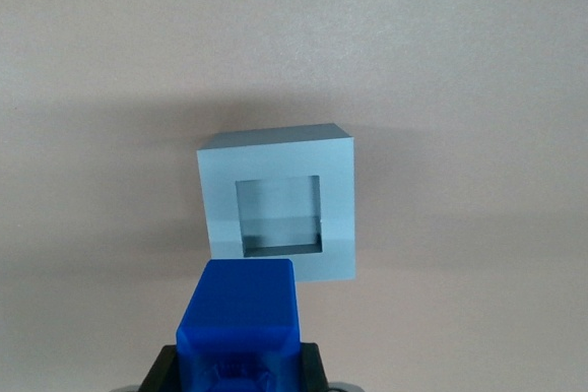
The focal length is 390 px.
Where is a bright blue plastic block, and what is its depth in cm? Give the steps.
Location: (239, 345)
Opposite edges: (178, 350), (299, 350)
Span in pixels = 299 - 178 = 121 px
Physical span ≈ 4.4 cm
Depth = focal length * physical span / span in pixels = 390 * 4.4 / 121 = 14.2 cm
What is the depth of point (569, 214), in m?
0.310
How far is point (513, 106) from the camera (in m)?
0.284
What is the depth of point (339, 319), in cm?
34.6
